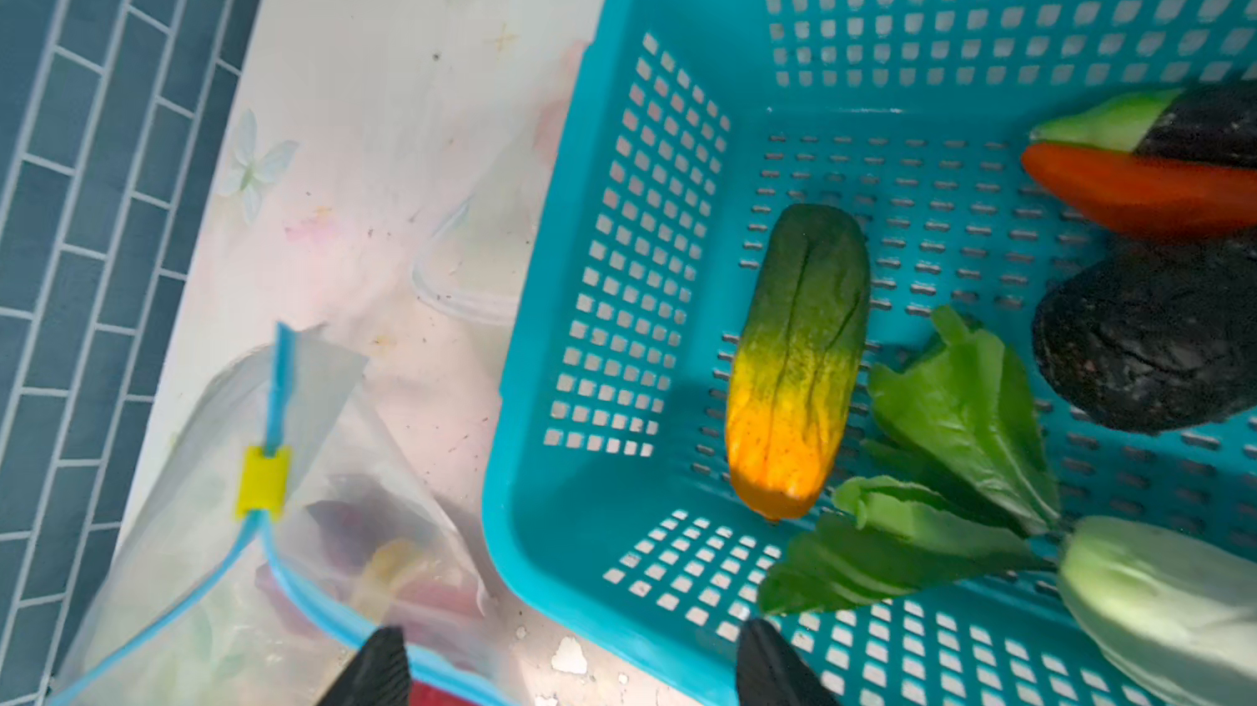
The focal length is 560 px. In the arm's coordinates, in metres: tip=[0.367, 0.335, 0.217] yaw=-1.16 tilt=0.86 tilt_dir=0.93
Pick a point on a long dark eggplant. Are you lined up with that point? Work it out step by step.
Long dark eggplant: at (1179, 332)
Going straight down, the gripper lands at: (763, 548)
Error right in the image ~ 0.131 m
Error up in the image ~ 0.064 m
Image right, in the arm's axes = (cos(yaw), sin(yaw)) = (cos(-1.16), sin(-1.16)) = (0.399, -0.917)
Image up, in the arm's axes = (-sin(yaw), cos(yaw)) = (0.917, 0.399)
Move = error right * image right + error up * image up = 0.131 * (0.399, -0.917) + 0.064 * (0.917, 0.399) = (0.111, -0.095) m
Target = tip + move = (0.367, 0.335) + (0.111, -0.095) = (0.478, 0.240) m
Distance to move = sqrt(0.111**2 + (-0.095)**2) = 0.146 m
Lined up (within 0.02 m)? 0.146 >= 0.02, so no
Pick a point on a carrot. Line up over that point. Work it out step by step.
Carrot: at (1146, 196)
Going straight down, the gripper lands at: (763, 548)
Error right in the image ~ 0.142 m
Error up in the image ~ 0.115 m
Image right, in the arm's axes = (cos(yaw), sin(yaw)) = (cos(-1.16), sin(-1.16)) = (0.399, -0.917)
Image up, in the arm's axes = (-sin(yaw), cos(yaw)) = (0.917, 0.399)
Move = error right * image right + error up * image up = 0.142 * (0.399, -0.917) + 0.115 * (0.917, 0.399) = (0.162, -0.084) m
Target = tip + move = (0.367, 0.335) + (0.162, -0.084) = (0.529, 0.251) m
Distance to move = sqrt(0.162**2 + (-0.084)**2) = 0.182 m
Lined up before moving (within 0.02 m)? 0.182 >= 0.02, so no
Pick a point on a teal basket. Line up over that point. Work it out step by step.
Teal basket: at (874, 2)
Going straight down, the gripper lands at: (763, 548)
Error right in the image ~ 0.069 m
Error up in the image ~ 0.199 m
Image right, in the arm's axes = (cos(yaw), sin(yaw)) = (cos(-1.16), sin(-1.16)) = (0.399, -0.917)
Image up, in the arm's axes = (-sin(yaw), cos(yaw)) = (0.917, 0.399)
Move = error right * image right + error up * image up = 0.069 * (0.399, -0.917) + 0.199 * (0.917, 0.399) = (0.210, 0.016) m
Target = tip + move = (0.367, 0.335) + (0.210, 0.016) = (0.577, 0.351) m
Distance to move = sqrt(0.210**2 + 0.016**2) = 0.211 m
Lined up before moving (within 0.02 m)? 0.211 >= 0.02, so no
